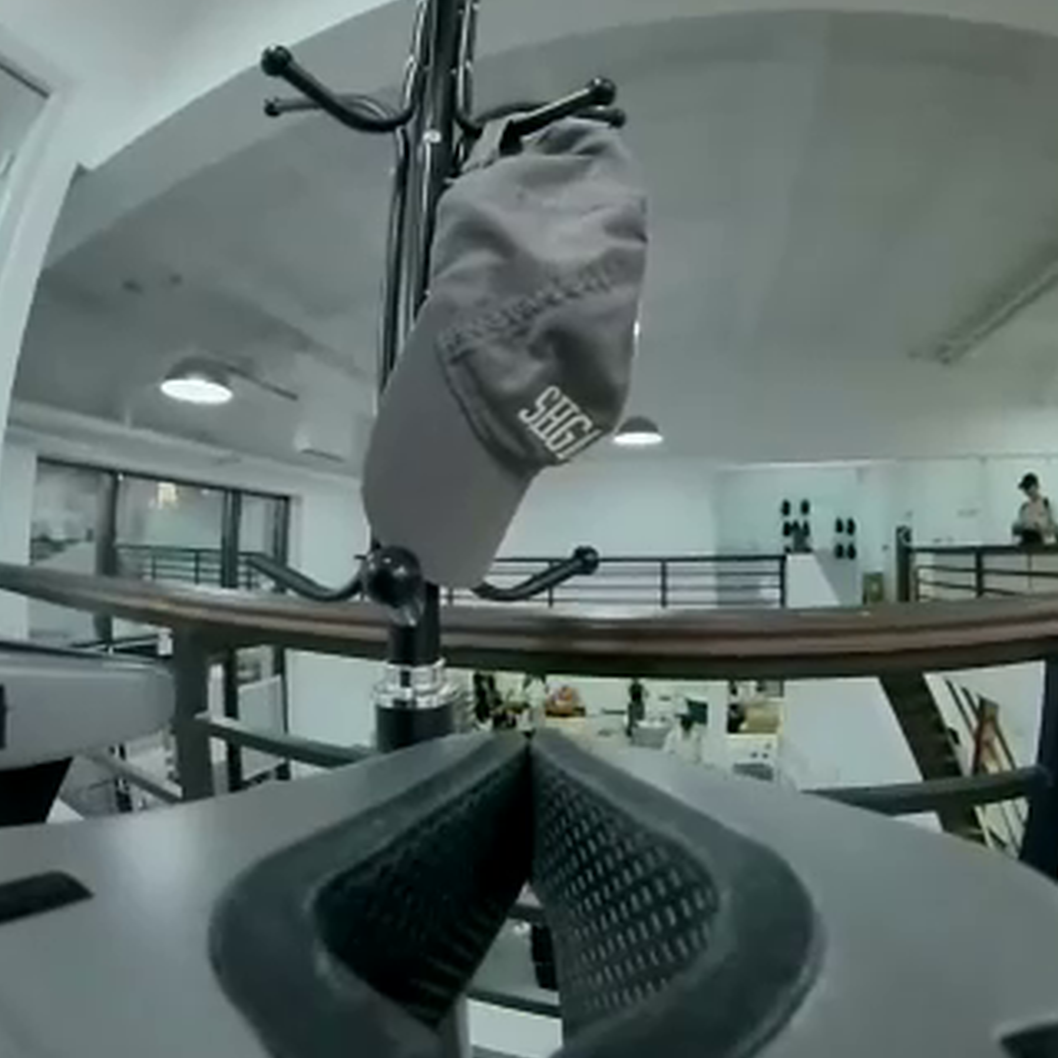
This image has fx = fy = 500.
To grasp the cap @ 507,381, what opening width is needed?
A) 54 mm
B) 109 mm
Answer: B
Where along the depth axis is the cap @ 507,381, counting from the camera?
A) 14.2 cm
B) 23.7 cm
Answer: B
